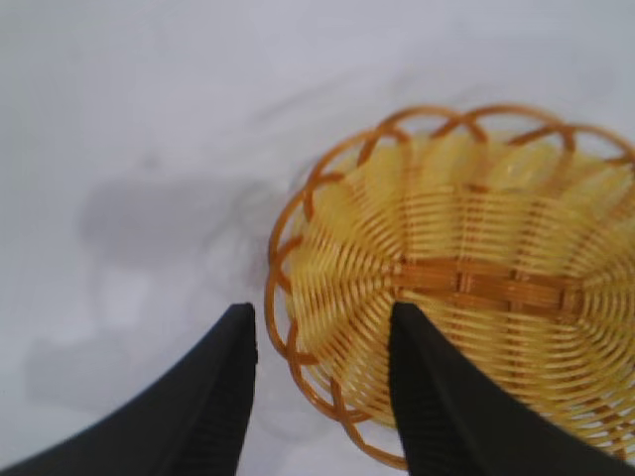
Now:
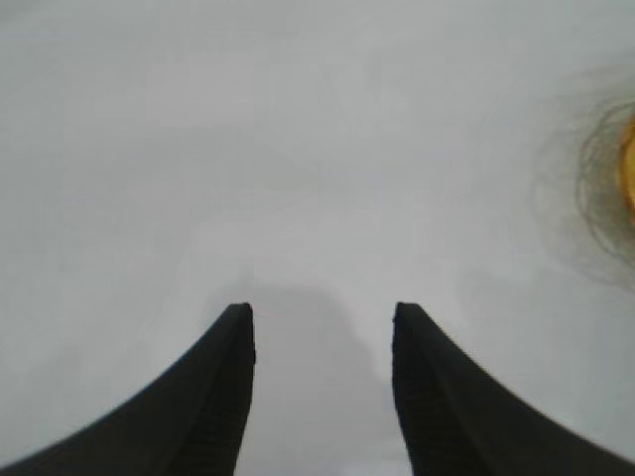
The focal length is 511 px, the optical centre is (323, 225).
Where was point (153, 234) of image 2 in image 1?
out of view
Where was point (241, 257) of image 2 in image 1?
out of view
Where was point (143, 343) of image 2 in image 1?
out of view
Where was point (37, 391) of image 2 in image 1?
out of view
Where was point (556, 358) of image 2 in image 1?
out of view
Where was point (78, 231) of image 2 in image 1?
out of view
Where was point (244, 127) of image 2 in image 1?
out of view
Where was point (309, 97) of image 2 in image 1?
[66, 253]
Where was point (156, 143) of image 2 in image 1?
out of view
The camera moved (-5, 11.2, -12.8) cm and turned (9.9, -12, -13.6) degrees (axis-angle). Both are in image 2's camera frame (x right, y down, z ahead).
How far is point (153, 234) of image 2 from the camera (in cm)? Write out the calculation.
In image 1: out of view, so can't triangulate
Depth ≈ 33.1 cm
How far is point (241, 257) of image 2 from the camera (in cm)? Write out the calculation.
In image 1: out of view, so can't triangulate
Depth ≈ 32.4 cm
